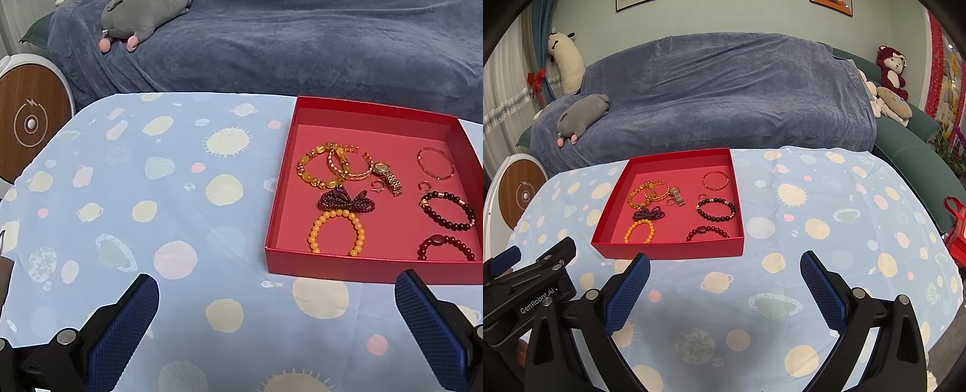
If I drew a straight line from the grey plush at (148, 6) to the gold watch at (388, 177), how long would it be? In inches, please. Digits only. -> 41.6
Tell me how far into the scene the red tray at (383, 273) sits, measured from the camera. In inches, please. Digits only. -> 8.9
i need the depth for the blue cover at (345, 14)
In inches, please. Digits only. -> 34.9
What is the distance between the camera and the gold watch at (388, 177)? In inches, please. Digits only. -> 12.4
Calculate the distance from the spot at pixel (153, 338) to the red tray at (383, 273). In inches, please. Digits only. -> 8.5
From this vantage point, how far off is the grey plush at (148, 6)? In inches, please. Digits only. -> 35.5
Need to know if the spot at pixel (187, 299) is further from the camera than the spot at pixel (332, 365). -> yes
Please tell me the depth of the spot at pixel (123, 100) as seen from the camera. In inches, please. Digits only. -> 21.7
